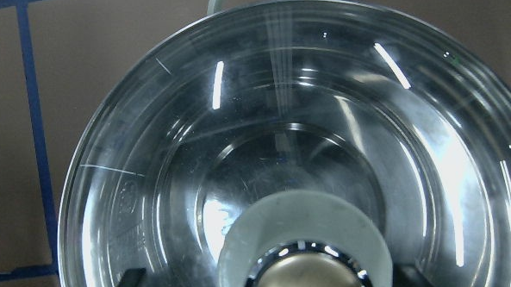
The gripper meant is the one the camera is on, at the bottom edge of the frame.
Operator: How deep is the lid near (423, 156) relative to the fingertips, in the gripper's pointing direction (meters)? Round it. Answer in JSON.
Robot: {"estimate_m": 0.07}
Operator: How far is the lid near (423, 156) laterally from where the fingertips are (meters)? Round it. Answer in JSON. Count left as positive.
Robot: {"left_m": -0.10}
